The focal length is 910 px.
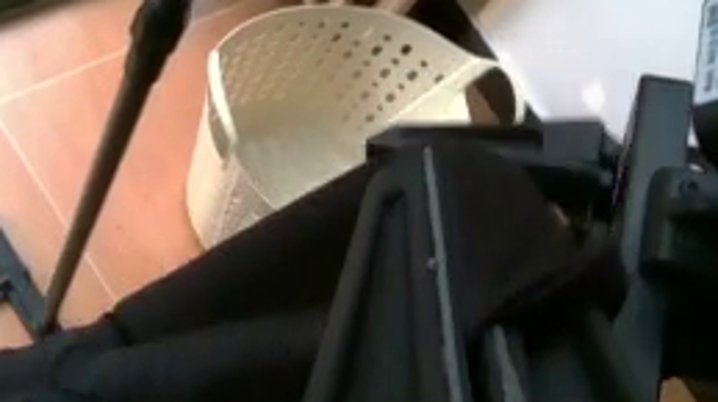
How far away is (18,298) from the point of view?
122.6 cm

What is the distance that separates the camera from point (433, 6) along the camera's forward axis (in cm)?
162.5

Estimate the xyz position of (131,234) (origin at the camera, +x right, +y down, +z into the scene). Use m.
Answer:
(-0.334, 0.048, 1.339)

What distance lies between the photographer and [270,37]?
1.26 m

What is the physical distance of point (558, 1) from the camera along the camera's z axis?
1433 millimetres

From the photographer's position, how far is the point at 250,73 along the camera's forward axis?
129.7 centimetres

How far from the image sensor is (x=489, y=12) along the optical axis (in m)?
1.55

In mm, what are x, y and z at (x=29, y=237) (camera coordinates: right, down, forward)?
(-464, 50, 1284)

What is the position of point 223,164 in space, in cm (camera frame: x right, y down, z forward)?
(-16.7, -4.5, 112.1)

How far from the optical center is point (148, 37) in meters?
0.57

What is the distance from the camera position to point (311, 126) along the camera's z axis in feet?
4.62

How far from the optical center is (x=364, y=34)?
130.2 cm
